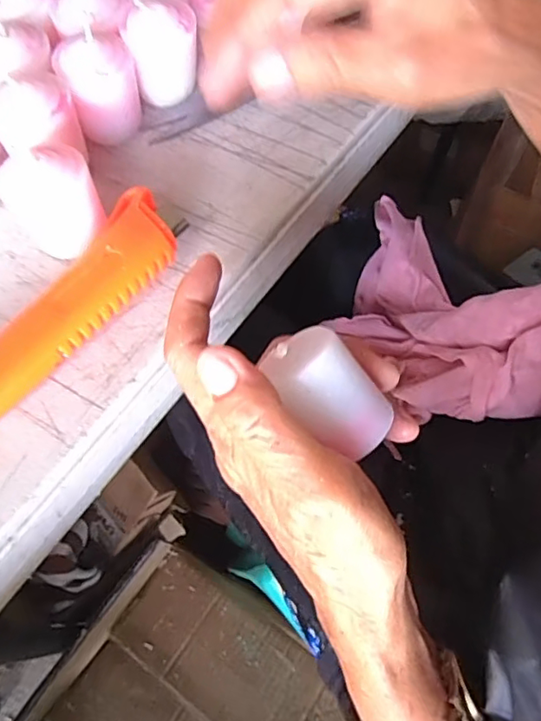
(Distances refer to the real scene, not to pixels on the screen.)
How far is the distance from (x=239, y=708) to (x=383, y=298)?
489mm

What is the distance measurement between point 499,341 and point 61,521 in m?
0.28

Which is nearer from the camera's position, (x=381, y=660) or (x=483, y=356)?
(x=381, y=660)

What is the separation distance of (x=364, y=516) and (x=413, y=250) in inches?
12.44

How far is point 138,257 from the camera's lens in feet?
0.79

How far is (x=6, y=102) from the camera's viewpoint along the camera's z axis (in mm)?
245

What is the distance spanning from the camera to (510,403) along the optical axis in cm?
34.3

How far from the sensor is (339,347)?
20.1 centimetres

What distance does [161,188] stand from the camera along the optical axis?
28.2 cm

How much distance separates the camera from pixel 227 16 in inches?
7.52

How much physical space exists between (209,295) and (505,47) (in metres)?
0.14

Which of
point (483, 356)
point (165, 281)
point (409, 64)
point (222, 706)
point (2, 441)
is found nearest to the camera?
point (409, 64)

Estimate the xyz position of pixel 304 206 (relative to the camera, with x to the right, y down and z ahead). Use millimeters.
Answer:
(18, -81, 293)

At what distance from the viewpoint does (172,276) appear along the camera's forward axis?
0.866ft

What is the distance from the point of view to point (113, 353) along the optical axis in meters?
0.25

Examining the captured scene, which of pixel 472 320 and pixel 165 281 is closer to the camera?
pixel 165 281

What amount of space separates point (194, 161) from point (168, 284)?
75 mm

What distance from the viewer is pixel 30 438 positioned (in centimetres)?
23.1

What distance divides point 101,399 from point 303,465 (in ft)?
0.36

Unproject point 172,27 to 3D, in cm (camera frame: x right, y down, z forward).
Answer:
(-4.8, -16.6, 27.3)

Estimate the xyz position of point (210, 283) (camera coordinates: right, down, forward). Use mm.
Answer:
(-23, -30, 216)

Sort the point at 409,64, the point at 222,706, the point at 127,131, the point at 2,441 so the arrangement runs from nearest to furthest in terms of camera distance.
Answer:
the point at 409,64, the point at 2,441, the point at 127,131, the point at 222,706

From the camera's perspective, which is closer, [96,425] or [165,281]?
[96,425]
